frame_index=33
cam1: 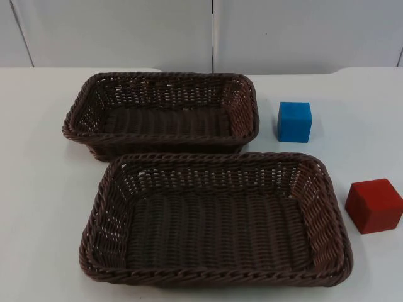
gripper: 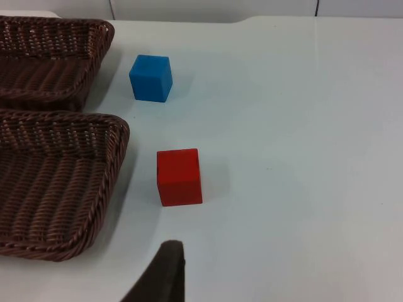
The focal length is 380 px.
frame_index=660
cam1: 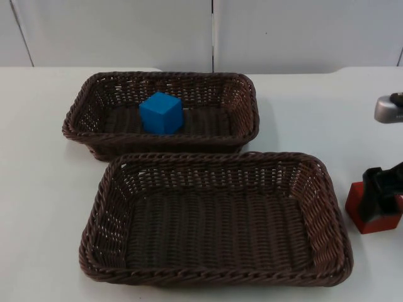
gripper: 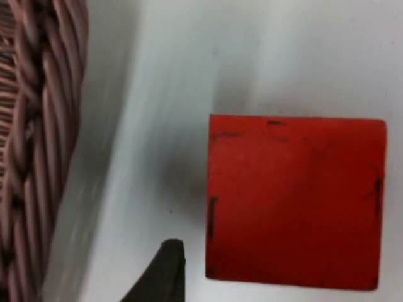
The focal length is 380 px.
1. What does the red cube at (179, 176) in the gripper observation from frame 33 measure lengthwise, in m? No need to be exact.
0.07 m
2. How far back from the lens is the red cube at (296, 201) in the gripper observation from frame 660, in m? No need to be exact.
0.11 m
